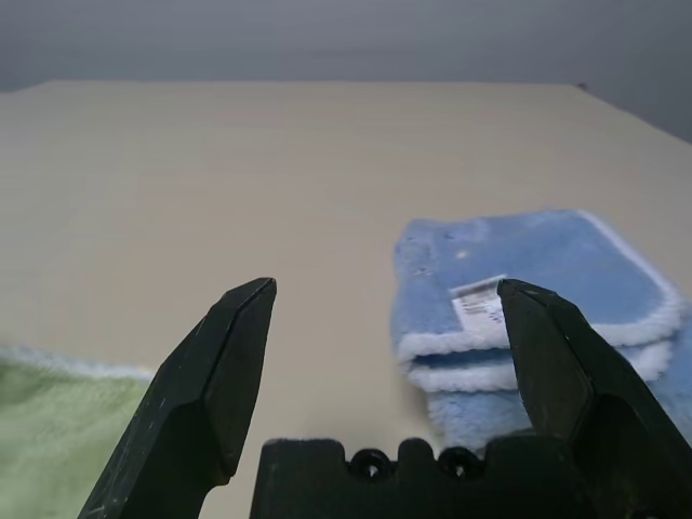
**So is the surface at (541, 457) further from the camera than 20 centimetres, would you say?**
Nope.

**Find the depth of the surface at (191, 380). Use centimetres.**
Approximately 8.0 centimetres.

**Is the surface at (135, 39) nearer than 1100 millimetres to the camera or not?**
Yep.

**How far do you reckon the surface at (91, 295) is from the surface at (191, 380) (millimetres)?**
Approximately 217 millimetres.

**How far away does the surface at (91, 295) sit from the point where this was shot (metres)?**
Approximately 0.257 metres.

